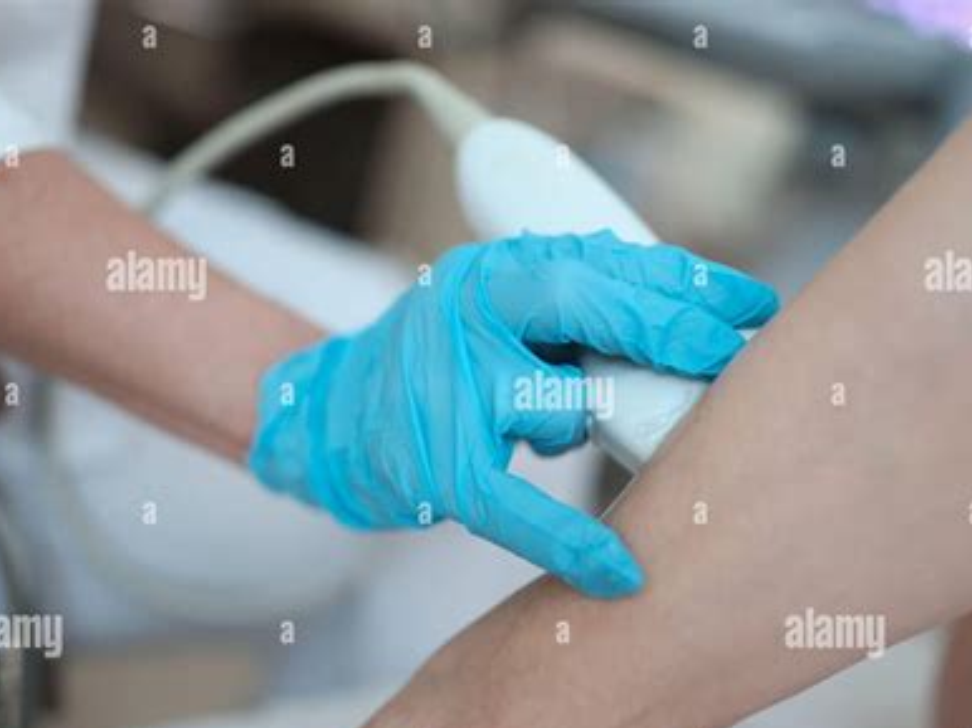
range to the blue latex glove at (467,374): 76.3 centimeters
